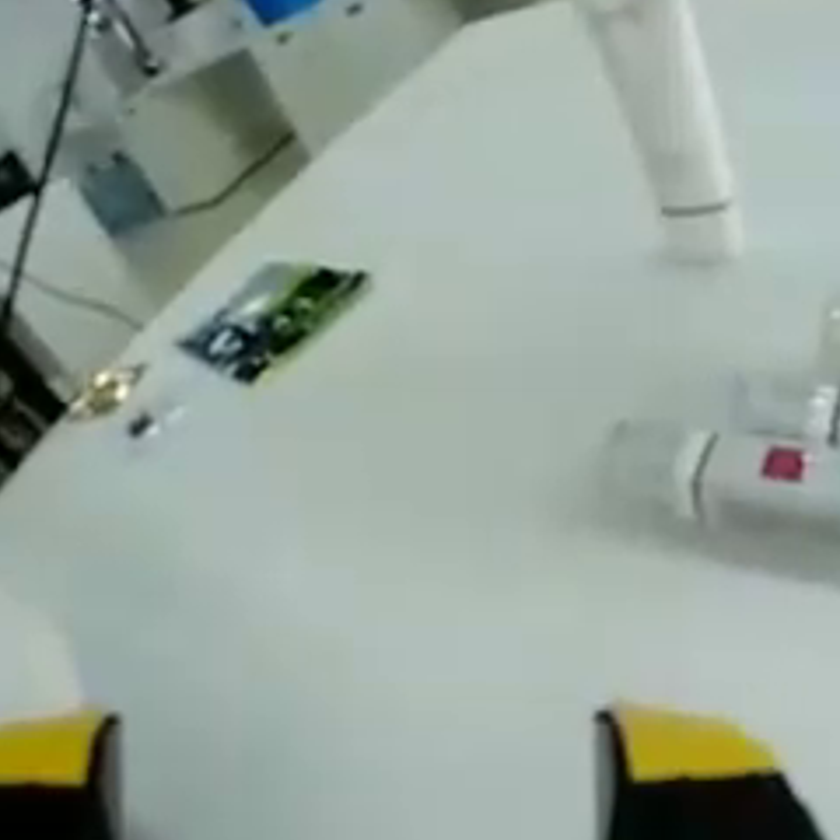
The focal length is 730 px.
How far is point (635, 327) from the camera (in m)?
0.35
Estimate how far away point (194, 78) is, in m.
3.60
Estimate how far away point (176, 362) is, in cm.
57.5
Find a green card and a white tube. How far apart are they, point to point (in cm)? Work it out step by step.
Green card: at (274, 323), depth ~ 54.6 cm
White tube: at (652, 85), depth ~ 30.3 cm
Offset in the image plane ~ 22.1 cm
Depth offset = 54.6 - 30.3 = 24.3 cm
Straight-line distance = sqrt(offset in the image plane**2 + depth offset**2) = sqrt(22.1**2 + 24.3**2) = 32.8 cm
